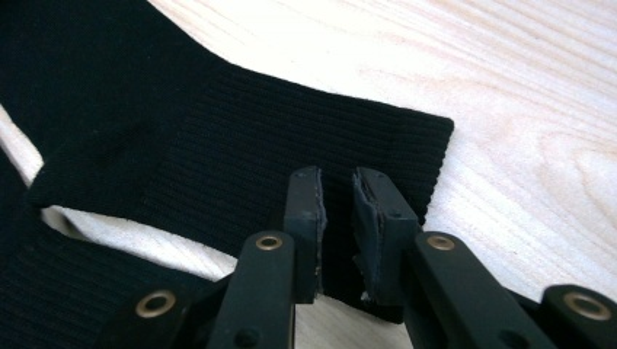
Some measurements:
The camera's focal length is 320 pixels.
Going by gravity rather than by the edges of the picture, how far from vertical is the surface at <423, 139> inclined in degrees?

88

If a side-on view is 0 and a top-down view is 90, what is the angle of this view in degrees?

71

